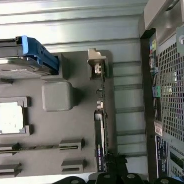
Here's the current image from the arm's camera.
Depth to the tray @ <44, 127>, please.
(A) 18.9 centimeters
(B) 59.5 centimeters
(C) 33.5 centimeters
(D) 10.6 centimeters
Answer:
(C) 33.5 centimeters
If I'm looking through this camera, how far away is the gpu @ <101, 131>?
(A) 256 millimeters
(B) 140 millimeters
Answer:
(A) 256 millimeters
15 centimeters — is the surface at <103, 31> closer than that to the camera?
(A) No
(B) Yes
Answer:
(A) No
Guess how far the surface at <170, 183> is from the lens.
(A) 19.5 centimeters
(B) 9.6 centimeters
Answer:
(B) 9.6 centimeters
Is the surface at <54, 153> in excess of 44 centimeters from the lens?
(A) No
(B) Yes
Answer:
(A) No
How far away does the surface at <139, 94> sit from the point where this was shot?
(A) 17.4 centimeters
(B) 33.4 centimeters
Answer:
(B) 33.4 centimeters
